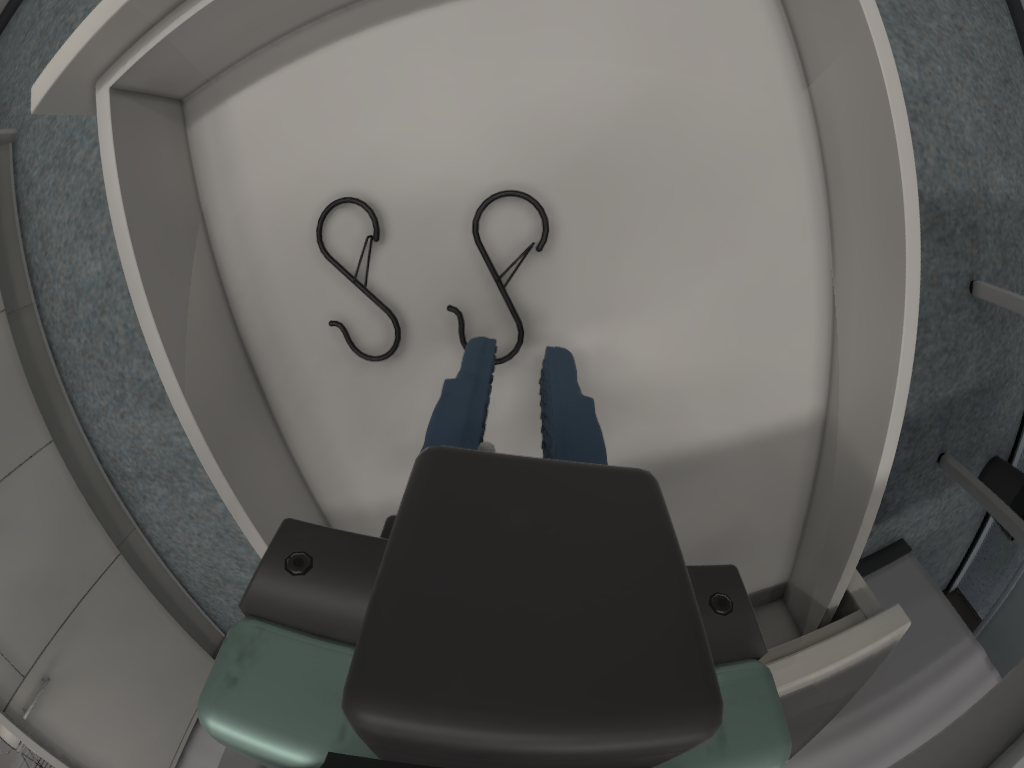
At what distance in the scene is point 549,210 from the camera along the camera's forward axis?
6.86 inches

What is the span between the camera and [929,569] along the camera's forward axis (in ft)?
3.404

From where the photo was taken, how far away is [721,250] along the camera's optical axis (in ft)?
0.581

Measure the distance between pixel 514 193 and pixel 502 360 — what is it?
7.8 cm

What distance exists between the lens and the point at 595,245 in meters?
0.180

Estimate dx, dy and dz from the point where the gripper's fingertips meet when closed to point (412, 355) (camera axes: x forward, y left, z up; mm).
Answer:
(35, 52, 5)

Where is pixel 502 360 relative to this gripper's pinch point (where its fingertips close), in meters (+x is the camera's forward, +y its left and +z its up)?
(0.029, 0.007, 0.002)

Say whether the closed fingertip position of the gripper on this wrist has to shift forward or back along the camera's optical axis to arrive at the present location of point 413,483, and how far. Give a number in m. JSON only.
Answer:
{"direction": "back", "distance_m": 0.124}

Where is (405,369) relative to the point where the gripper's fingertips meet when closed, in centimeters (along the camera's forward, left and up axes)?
(3.8, 5.7, -0.2)

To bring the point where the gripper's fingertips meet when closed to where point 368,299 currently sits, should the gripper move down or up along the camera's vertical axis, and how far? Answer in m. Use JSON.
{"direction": "up", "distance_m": 0.032}

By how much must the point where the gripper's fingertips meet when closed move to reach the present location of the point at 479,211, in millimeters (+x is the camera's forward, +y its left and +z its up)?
(4, 17, 67)

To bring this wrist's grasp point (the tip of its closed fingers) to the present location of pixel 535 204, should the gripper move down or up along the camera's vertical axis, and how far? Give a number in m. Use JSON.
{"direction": "up", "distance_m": 0.069}

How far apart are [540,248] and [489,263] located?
0.94 inches

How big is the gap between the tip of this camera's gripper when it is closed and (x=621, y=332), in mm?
59

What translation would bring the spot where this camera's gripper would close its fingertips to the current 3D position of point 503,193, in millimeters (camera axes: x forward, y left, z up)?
(0, 6, 74)

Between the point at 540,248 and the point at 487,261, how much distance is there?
24mm

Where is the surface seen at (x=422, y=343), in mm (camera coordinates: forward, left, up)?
(200, 44, 20)

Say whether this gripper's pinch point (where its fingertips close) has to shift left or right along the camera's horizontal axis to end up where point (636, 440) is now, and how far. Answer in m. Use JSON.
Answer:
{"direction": "right", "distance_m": 0.065}

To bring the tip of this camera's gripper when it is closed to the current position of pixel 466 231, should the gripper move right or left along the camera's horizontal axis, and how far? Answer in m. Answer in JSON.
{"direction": "left", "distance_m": 0.023}

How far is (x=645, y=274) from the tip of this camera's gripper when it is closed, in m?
0.075
